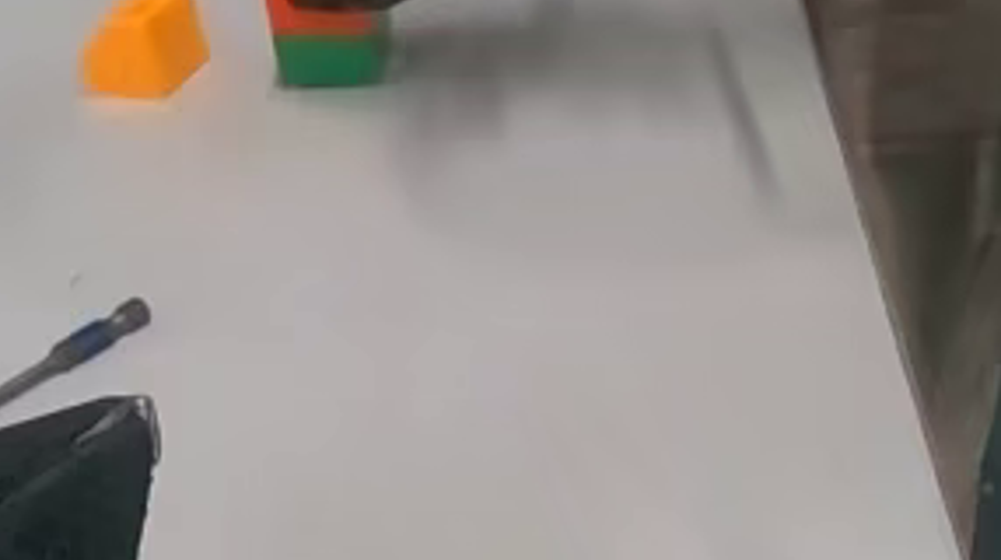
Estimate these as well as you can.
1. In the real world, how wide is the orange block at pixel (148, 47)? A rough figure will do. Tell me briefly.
Probably around 4 cm.
